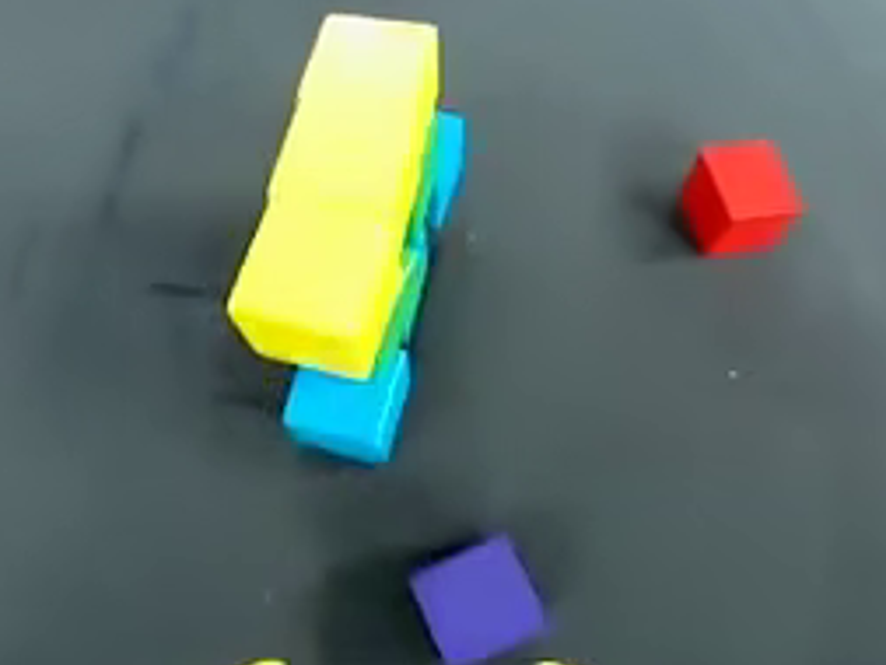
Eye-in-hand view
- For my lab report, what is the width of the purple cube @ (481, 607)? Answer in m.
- About 0.030 metres
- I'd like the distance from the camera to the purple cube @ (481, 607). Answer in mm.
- About 197 millimetres
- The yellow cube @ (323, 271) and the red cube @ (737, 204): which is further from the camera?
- The red cube
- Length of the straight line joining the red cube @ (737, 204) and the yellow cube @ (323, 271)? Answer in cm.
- About 15.1 centimetres
